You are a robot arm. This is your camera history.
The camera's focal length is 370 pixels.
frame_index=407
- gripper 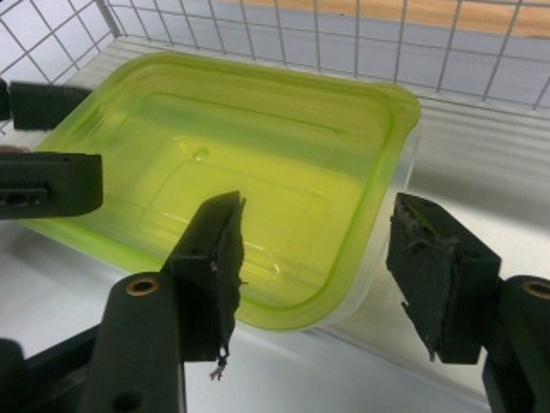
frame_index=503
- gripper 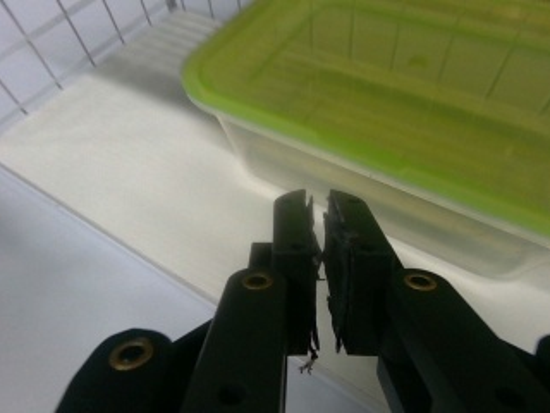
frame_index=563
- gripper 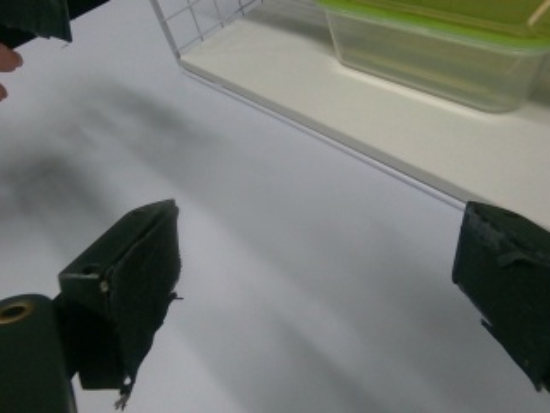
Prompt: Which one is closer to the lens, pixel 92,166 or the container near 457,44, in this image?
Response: container near 457,44

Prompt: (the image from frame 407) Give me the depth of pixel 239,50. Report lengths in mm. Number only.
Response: 279

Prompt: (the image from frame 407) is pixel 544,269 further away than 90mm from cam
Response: Yes.

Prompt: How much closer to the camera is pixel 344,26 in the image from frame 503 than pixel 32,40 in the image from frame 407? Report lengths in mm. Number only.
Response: 162

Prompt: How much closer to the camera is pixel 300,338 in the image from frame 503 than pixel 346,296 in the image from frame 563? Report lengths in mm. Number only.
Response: 102

